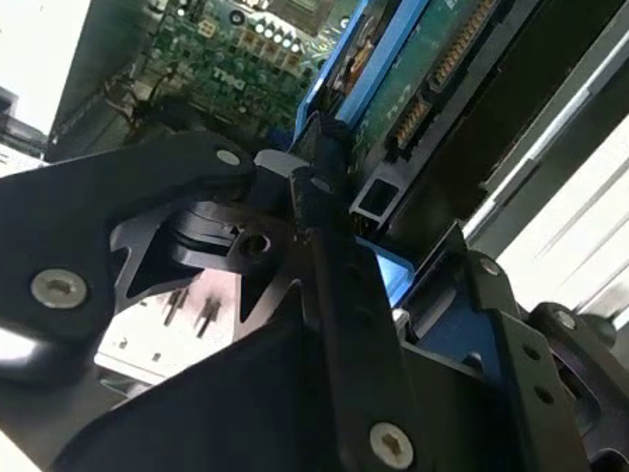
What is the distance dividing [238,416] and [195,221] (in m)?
0.046

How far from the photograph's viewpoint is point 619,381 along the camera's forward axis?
0.103m

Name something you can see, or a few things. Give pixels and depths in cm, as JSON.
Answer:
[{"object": "disk", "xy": [453, 27], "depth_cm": 10.8}]

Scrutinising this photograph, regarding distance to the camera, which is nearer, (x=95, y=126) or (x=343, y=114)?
(x=343, y=114)

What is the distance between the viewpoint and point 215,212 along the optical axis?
106 mm

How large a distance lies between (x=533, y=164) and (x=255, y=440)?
0.862 ft

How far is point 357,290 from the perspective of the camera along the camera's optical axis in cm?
8.7

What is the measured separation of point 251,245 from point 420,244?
42 millimetres

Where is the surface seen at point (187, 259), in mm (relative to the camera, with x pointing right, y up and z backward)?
(-24, -4, -107)

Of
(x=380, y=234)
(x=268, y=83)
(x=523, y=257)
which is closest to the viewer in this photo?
(x=380, y=234)

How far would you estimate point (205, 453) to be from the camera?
63 mm

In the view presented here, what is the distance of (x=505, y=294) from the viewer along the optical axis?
0.379ft

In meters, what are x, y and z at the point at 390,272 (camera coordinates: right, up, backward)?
(0.017, -0.008, -0.127)

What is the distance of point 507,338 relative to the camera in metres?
0.095

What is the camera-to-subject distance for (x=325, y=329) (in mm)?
77

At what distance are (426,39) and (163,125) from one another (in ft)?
0.915

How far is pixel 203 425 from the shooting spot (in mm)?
66

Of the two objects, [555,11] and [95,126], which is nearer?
[555,11]
